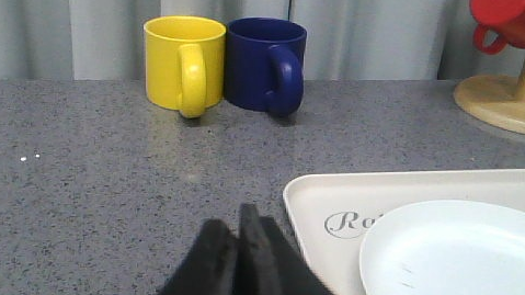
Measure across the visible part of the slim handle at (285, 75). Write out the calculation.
Physical size ≈ 7.0 cm
Edges: (283, 116), (287, 49)
Size in the image = √((287 - 283)² + (116 - 49)²) = 67 px
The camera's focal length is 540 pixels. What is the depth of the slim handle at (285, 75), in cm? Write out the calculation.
Distance from the camera = focal length × physical size / size in the image = 540 × 7.0 / 67 = 56.4 cm
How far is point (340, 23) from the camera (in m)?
0.653
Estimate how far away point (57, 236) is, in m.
0.386
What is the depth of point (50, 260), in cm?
36.4
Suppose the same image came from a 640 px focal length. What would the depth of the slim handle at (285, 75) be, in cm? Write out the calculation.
Distance from the camera = focal length × physical size / size in the image = 640 × 7.0 / 67 = 66.9 cm
